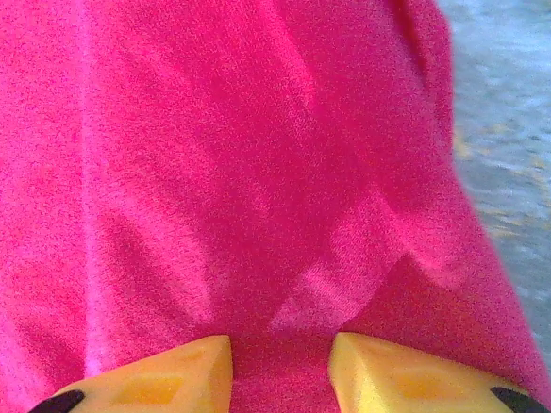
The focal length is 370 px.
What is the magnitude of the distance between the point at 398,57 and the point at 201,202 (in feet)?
0.172

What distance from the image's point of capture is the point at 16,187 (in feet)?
0.316

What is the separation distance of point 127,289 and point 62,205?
2.7cm

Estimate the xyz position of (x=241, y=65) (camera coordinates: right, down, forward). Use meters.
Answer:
(-0.007, -0.031, 0.080)

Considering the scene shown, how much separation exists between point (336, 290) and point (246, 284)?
21 millimetres

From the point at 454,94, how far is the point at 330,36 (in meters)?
0.027

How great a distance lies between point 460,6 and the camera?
2.73 inches

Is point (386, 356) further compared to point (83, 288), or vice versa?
point (83, 288)

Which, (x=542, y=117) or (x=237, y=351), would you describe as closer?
(x=542, y=117)

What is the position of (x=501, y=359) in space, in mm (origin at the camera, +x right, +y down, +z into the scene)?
(49, 33, 77)

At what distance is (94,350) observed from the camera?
0.320ft

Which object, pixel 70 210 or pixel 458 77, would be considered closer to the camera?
pixel 458 77

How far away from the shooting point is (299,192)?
8.3cm

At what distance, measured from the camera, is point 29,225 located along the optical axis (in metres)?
0.097

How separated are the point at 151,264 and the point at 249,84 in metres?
0.049

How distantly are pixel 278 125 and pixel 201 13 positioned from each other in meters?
0.029

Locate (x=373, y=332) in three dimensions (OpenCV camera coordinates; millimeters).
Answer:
(23, 29, 84)

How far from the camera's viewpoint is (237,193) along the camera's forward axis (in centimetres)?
8.4

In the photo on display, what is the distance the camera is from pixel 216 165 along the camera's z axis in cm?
8.4

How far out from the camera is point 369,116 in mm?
76

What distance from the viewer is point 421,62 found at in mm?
74
